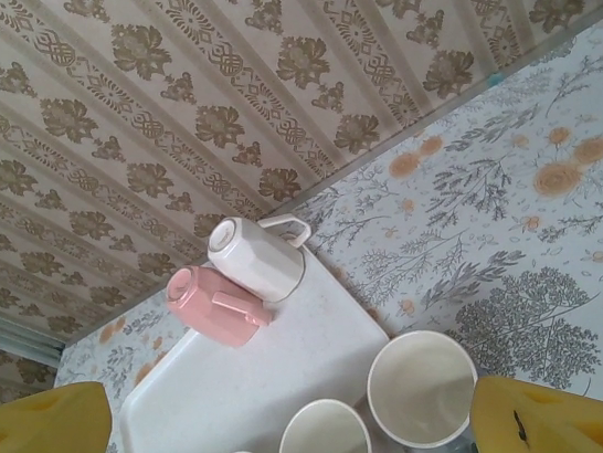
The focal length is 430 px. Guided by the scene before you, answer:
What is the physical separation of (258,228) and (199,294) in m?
0.106

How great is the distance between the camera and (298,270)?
1.828ft

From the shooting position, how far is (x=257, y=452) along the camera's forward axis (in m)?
0.465

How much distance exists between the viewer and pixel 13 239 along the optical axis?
0.685 metres

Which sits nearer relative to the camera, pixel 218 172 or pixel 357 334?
pixel 357 334

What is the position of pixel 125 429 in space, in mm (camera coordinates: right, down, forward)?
(-256, 295, 606)

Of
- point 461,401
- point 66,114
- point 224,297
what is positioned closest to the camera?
point 461,401

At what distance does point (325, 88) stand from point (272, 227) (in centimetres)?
19.4

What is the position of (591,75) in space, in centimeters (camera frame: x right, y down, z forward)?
(31.2, -16.2, 47.5)

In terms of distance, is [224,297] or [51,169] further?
[51,169]

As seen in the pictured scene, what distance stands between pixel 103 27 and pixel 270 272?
1.115 ft

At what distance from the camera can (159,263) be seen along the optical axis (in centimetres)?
77.2

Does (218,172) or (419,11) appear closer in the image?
(419,11)

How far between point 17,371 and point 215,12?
0.793 m

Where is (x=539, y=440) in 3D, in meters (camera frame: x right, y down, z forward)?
(0.039, 0.035, 0.071)

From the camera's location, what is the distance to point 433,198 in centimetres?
51.2

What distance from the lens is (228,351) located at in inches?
22.57

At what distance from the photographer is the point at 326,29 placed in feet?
1.687

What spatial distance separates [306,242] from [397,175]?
15.1cm

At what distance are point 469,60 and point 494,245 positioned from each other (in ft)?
0.883

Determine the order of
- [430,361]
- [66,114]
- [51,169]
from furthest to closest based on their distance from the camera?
[51,169] → [66,114] → [430,361]

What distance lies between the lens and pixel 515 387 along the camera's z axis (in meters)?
0.084

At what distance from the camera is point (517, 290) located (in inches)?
15.78
